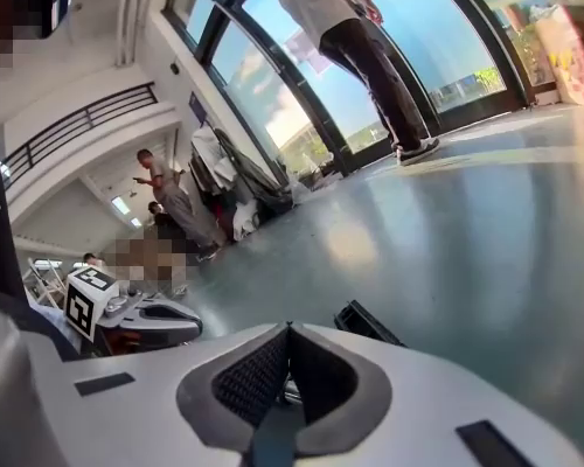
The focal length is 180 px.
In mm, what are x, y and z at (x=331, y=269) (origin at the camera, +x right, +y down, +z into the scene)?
(101, 92, 444)

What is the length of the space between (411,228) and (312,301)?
301 mm

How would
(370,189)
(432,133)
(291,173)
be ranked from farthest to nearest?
1. (291,173)
2. (432,133)
3. (370,189)

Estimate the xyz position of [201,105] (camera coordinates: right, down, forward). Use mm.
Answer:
(-1209, -1722, 1910)

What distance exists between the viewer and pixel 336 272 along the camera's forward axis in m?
0.415

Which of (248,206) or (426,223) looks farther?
(248,206)

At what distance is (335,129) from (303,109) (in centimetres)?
38.4

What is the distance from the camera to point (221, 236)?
2161 millimetres

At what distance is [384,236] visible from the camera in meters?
0.429

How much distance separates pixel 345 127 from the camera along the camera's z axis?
1459 millimetres

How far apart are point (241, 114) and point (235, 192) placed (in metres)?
1.062

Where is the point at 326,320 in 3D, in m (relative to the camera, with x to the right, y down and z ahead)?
(0.063, 0.158, 0.298)

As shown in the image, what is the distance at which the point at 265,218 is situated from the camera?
2070mm

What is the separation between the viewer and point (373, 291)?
0.979 ft

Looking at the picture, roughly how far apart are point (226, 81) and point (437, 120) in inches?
97.33

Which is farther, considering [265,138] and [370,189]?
[265,138]

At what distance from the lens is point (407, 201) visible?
520mm

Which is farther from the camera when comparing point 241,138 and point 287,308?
point 241,138

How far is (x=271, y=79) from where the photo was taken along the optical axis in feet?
5.063

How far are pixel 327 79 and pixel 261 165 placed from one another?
125.8 cm

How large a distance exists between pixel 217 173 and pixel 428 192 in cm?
192.8

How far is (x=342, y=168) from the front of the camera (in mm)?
1650

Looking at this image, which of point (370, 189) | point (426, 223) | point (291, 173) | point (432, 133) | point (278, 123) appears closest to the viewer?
point (426, 223)
